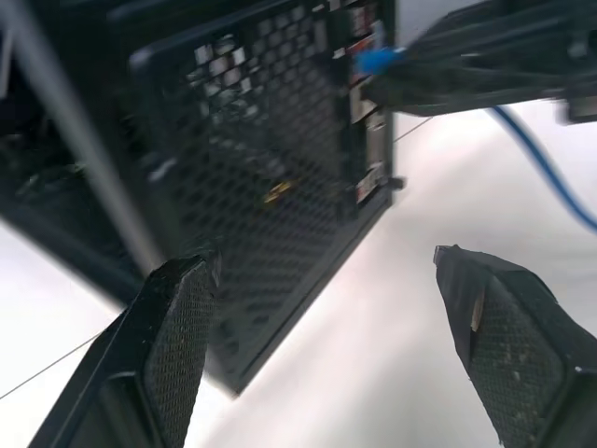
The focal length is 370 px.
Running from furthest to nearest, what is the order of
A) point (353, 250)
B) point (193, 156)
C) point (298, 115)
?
point (353, 250), point (298, 115), point (193, 156)

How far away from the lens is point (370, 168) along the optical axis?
0.25 metres

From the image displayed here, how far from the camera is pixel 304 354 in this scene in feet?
0.69

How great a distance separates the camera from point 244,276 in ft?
0.55

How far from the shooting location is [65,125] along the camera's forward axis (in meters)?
0.10

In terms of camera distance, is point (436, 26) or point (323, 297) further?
point (323, 297)

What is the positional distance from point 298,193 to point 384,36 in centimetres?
10.7

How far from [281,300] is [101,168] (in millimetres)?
119

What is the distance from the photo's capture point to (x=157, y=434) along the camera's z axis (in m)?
0.06

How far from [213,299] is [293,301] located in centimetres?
11.5

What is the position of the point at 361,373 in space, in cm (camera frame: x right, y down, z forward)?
(3.4, 7.9, 19.6)

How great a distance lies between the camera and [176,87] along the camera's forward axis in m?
0.12

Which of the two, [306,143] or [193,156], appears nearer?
[193,156]

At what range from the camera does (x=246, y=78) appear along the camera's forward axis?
0.14m

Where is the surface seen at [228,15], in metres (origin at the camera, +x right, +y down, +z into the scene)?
(-0.023, -0.071, 0.123)

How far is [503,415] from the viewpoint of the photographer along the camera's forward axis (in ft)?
0.23

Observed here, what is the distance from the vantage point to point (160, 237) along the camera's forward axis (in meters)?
0.13

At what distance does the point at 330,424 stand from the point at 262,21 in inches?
7.16

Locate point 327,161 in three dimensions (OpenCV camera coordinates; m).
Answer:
(0.016, -0.035, 0.200)

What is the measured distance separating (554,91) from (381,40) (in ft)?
0.38

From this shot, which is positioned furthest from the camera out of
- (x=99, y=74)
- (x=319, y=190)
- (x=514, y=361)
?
(x=319, y=190)

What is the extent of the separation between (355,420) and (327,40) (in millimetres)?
182
